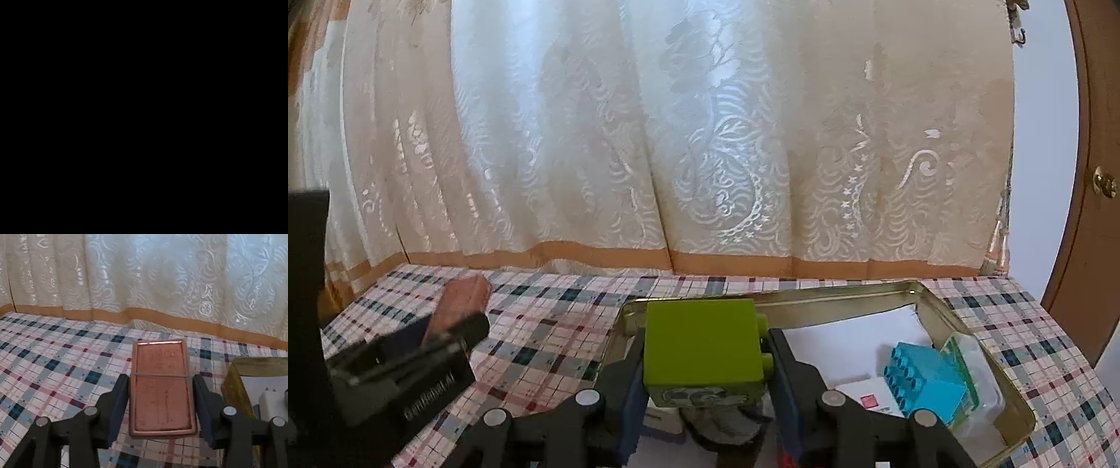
Does the gap between the lens and the flat copper-coloured case located at (161, 387) exceed 20 centimetres?
A) Yes
B) No
B) No
Which has the lower depth value, the point at (225, 465) or the point at (164, 354)?
A) the point at (164, 354)
B) the point at (225, 465)
B) the point at (225, 465)
depth of the white box located at (269, 400)
A) 15.1 centimetres
B) 4.0 centimetres
C) 7.7 centimetres
A) 15.1 centimetres
Please tell me the depth of the point at (167, 394) as seen from the camera.
A) 6.3 centimetres
B) 10.5 centimetres
B) 10.5 centimetres
Could you work out the distance between the white box located at (269, 400) and the point at (164, 354)?
A) 14.2 centimetres
B) 23.8 centimetres
C) 5.1 centimetres
D) 8.5 centimetres
A) 14.2 centimetres
What's the z-distance of the point at (226, 313) from the camera?
A) 30.7 centimetres
B) 18.9 centimetres
A) 30.7 centimetres
What's the distance from my viewpoint to the point at (63, 370)?
A) 25.2 centimetres
B) 47.7 centimetres
A) 25.2 centimetres
What's the distance to the point at (235, 330) from the camera position?
A) 15.7 centimetres
B) 32.1 centimetres
C) 22.4 centimetres
D) 46.0 centimetres
B) 32.1 centimetres
